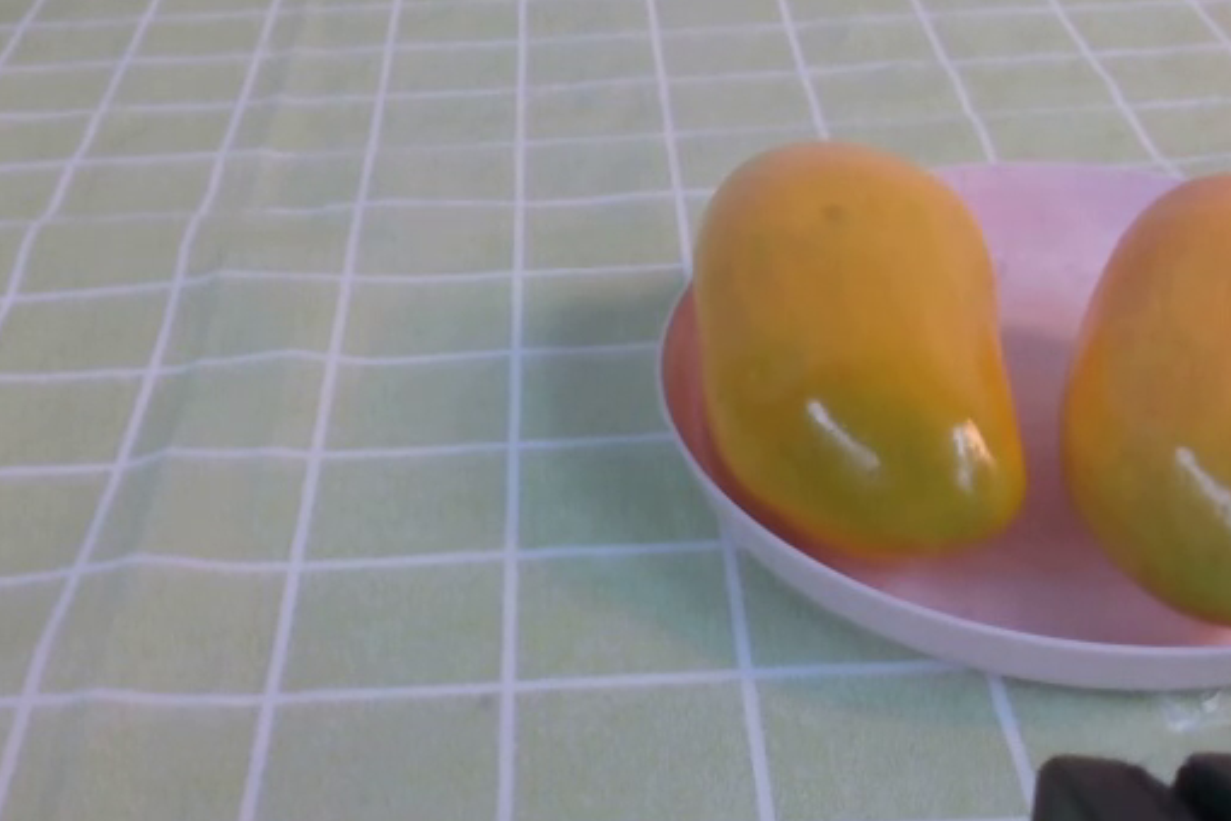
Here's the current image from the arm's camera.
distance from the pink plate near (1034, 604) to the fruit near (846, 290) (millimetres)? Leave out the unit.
74
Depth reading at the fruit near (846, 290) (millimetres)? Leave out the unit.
292
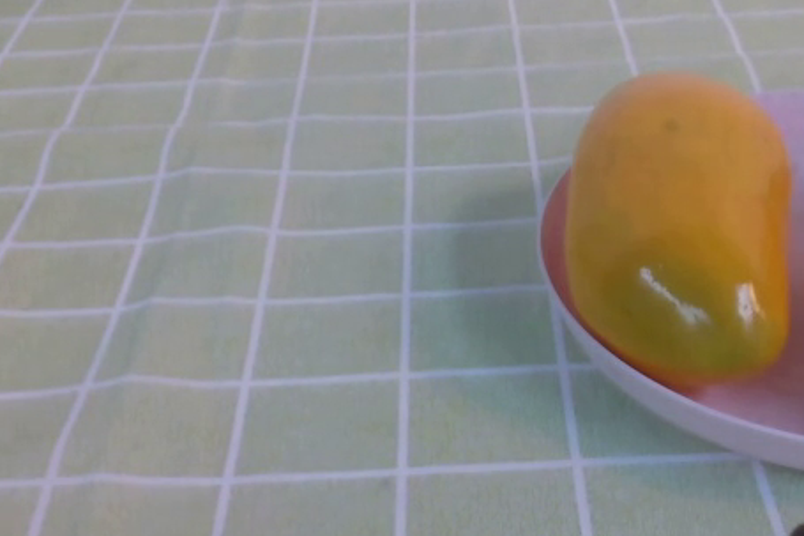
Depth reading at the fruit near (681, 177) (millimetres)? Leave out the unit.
291
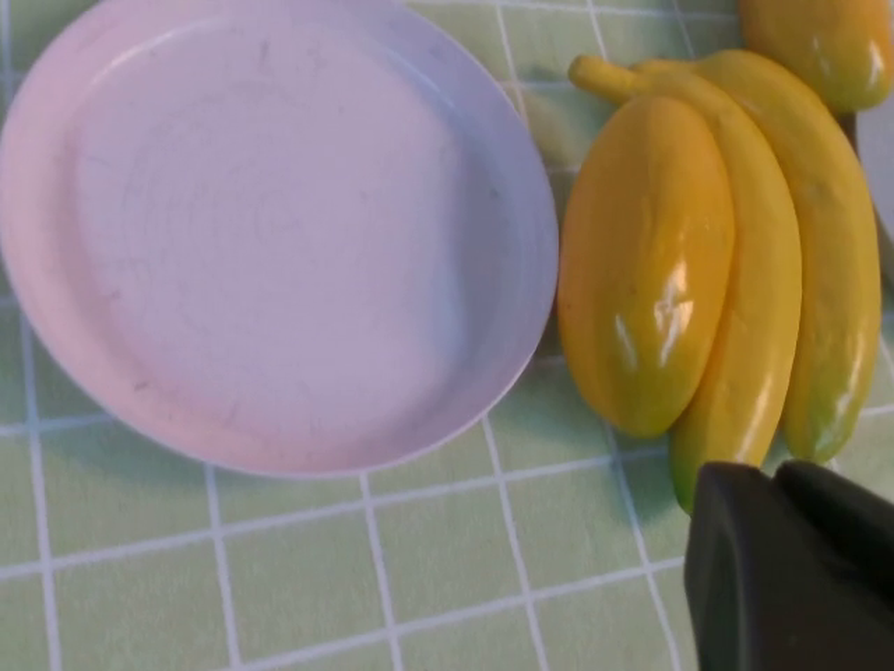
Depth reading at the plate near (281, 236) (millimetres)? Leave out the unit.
298
